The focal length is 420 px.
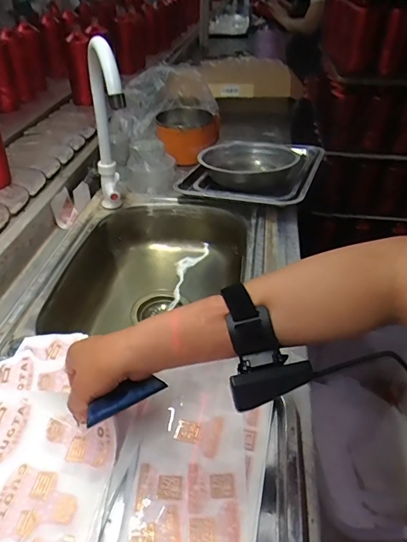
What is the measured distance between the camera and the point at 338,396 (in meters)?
1.25

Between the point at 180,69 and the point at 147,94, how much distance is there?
0.350 feet

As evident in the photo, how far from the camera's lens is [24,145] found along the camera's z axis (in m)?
1.03

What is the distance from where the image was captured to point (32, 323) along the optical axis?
0.59m

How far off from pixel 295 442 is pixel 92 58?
1.994 ft

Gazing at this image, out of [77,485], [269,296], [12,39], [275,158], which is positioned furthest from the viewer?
[12,39]

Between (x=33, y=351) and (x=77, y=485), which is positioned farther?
(x=33, y=351)

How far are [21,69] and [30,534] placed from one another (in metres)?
1.31

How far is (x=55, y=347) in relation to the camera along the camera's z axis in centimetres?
51.9

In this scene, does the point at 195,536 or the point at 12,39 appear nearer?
the point at 195,536

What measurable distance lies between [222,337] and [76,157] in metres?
0.78

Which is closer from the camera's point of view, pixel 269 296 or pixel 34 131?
pixel 269 296

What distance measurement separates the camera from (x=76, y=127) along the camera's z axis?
1124mm

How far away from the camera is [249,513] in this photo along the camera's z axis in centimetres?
37.9

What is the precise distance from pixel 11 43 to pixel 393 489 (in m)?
1.61

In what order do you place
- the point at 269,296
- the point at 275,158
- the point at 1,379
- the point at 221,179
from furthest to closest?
the point at 275,158, the point at 221,179, the point at 1,379, the point at 269,296

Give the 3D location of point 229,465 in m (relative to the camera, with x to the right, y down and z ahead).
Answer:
(0.026, 0.192, 0.415)

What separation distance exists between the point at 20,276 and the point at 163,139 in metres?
0.43

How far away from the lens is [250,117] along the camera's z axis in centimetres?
133.7

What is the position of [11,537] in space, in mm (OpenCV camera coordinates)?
(-168, 233, 370)

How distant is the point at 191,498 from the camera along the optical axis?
392 mm

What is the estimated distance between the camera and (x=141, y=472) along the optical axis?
1.364 ft

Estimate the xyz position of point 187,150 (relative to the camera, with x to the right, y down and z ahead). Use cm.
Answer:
(-3.5, -27.2, 95.3)
